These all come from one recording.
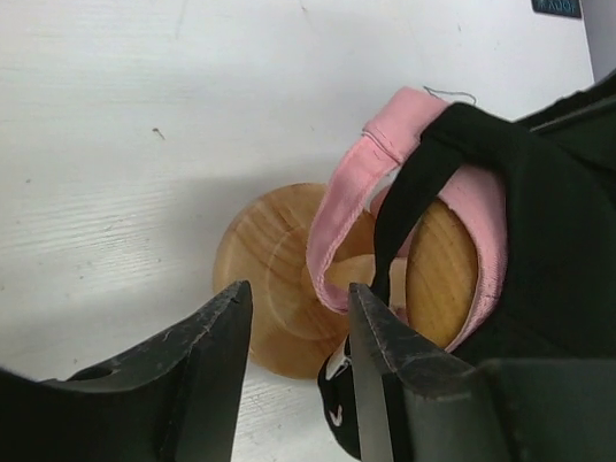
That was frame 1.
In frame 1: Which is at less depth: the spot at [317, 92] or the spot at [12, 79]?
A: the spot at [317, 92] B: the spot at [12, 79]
B: the spot at [12, 79]
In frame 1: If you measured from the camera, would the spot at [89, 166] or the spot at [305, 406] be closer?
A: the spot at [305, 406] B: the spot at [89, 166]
B: the spot at [89, 166]
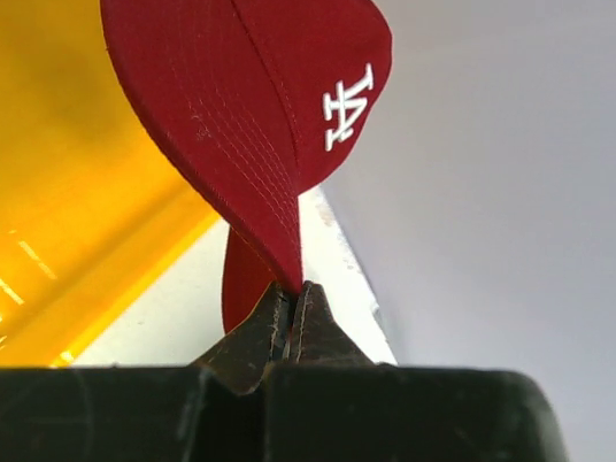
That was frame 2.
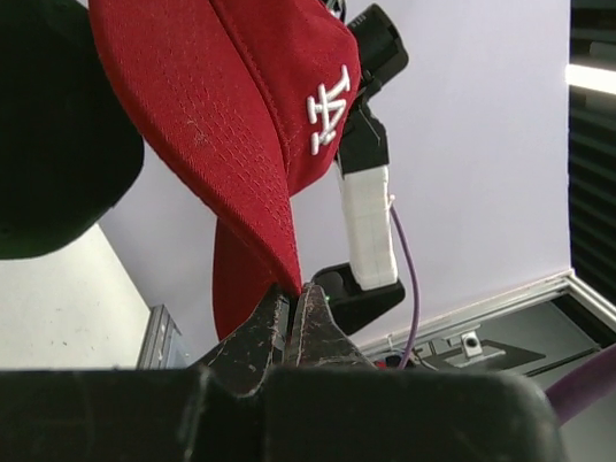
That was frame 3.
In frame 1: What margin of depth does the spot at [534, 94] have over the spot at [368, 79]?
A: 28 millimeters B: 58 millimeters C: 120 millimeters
C: 120 millimeters
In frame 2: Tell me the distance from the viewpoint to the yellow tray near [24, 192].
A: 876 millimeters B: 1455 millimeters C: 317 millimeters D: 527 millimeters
C: 317 millimeters
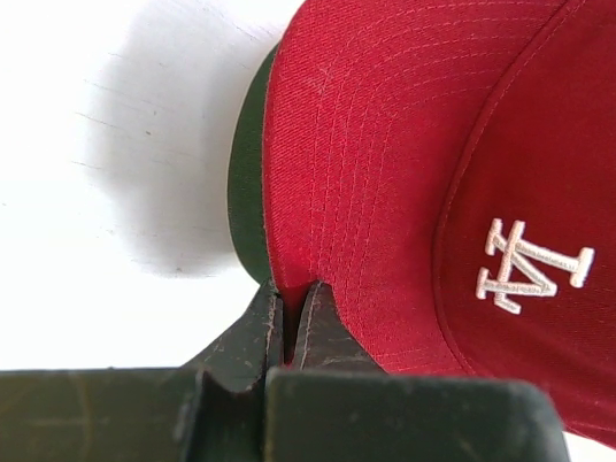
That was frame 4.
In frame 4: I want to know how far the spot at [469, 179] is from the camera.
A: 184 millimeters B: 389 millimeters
A: 184 millimeters
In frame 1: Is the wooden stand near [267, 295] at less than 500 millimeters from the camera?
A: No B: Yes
B: Yes
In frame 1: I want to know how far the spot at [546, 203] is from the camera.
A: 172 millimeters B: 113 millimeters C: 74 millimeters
A: 172 millimeters
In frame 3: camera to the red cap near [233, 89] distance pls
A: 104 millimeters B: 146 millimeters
B: 146 millimeters
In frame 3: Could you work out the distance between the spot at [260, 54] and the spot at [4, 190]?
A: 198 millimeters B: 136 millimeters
B: 136 millimeters
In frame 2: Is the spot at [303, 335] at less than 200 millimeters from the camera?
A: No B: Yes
B: Yes
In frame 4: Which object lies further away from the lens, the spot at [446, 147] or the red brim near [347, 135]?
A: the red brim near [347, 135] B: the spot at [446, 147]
B: the spot at [446, 147]
